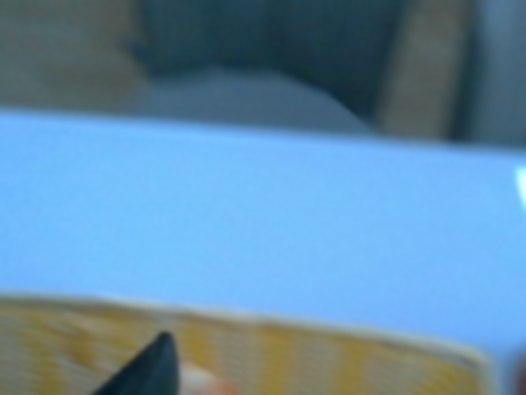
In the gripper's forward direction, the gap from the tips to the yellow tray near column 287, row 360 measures 19.0 cm.
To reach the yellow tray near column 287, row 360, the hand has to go left.
